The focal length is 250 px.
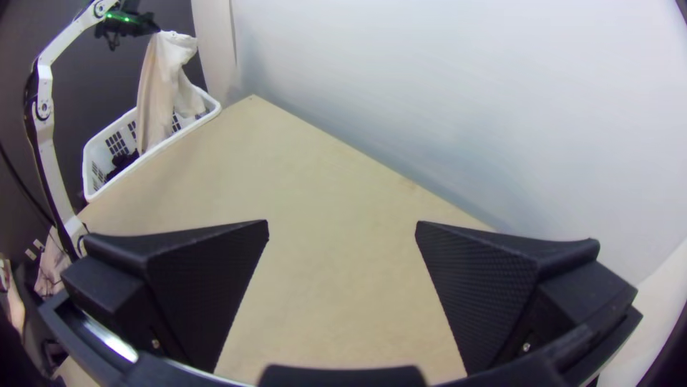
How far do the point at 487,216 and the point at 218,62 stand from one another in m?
1.430

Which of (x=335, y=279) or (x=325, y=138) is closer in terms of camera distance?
(x=335, y=279)

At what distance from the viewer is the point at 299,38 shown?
702 millimetres

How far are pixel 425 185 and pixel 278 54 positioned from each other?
673 mm

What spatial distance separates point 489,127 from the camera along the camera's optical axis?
48.1 cm

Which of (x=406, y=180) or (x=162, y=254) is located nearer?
(x=162, y=254)

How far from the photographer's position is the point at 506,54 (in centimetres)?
37.2

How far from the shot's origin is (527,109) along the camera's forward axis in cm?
39.6

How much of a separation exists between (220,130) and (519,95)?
761 millimetres

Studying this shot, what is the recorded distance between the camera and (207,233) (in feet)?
0.216

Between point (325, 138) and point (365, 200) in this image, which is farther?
point (325, 138)

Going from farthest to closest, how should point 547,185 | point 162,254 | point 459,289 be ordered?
point 547,185 → point 459,289 → point 162,254

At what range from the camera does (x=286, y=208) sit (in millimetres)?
478

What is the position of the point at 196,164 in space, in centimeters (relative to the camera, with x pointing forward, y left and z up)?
(54.2, 37.3, 0.0)

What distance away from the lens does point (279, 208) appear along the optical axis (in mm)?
477

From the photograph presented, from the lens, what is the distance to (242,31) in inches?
34.50

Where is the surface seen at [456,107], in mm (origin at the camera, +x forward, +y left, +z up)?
(511, -259, 131)

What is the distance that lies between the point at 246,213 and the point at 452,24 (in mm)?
572

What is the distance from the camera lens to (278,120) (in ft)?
2.251

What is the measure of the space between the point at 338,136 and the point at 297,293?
56.4 centimetres

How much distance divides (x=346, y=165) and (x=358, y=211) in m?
0.129

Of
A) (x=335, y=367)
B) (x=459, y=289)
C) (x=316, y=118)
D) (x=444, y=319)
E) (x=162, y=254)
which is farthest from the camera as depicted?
(x=316, y=118)

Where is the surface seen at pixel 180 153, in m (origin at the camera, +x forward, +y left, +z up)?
(0.567, 0.447, 0.031)
